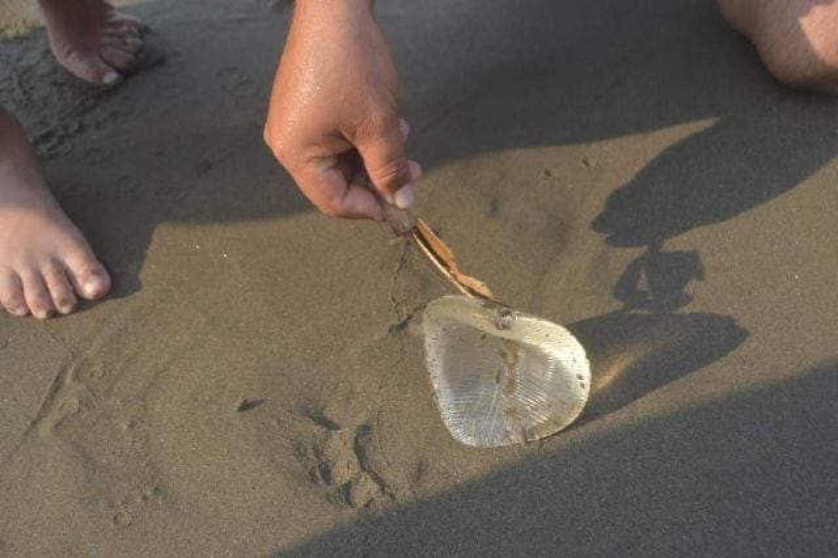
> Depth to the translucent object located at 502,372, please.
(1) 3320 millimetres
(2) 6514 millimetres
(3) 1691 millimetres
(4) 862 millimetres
4
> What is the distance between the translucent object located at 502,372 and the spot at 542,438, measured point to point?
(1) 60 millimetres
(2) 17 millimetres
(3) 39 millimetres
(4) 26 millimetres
1
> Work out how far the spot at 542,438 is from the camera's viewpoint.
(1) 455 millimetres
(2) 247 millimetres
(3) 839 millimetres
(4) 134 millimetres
3
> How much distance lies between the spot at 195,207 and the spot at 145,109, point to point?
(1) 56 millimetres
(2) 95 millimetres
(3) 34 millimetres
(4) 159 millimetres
4
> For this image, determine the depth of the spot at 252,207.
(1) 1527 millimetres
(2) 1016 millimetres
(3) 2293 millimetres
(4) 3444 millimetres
2
